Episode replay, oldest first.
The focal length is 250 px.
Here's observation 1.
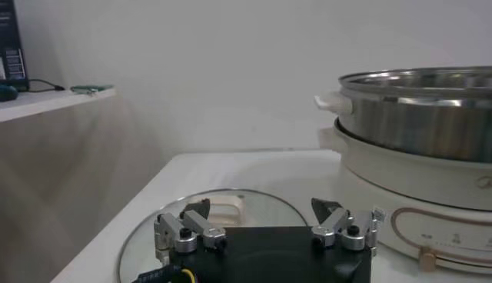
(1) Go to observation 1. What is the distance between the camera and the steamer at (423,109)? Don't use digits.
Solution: Ten inches
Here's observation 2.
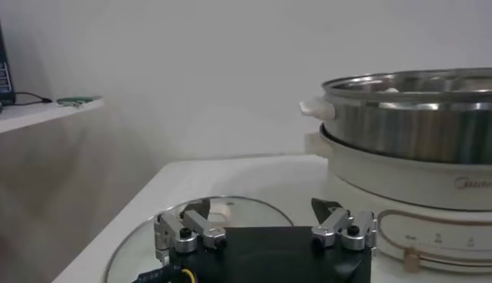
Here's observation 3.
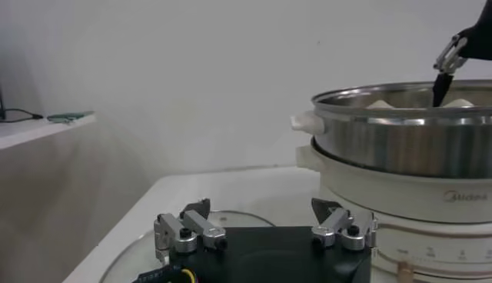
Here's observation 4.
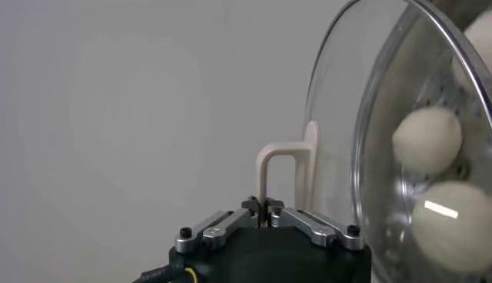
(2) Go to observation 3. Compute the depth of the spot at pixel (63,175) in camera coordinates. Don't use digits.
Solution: Thirty-one inches
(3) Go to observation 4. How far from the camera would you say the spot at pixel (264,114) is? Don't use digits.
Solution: Twenty-one inches
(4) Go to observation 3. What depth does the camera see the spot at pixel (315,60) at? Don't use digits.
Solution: Twenty-five inches
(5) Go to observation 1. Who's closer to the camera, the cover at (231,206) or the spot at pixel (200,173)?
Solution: The cover at (231,206)
